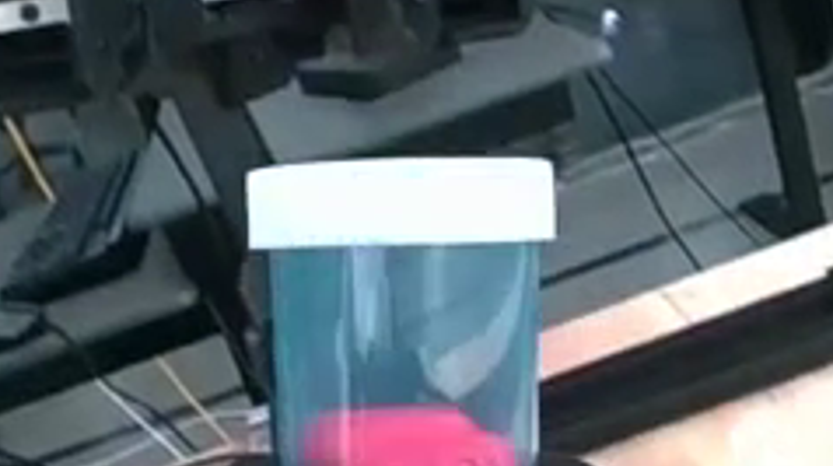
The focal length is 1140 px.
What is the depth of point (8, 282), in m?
1.18
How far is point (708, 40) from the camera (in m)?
3.48
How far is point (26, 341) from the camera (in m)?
1.04
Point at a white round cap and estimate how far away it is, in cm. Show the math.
Position in the image: (404, 201)
Edge pixels: (250, 207), (554, 198)
Apparent size = √((554 − 250)² + (207 − 198)²) = 304 px
Real size ≈ 2.5 cm
Distance = focal length × real size / apparent size = 1140 × 2.5 / 304 = 9.4 cm
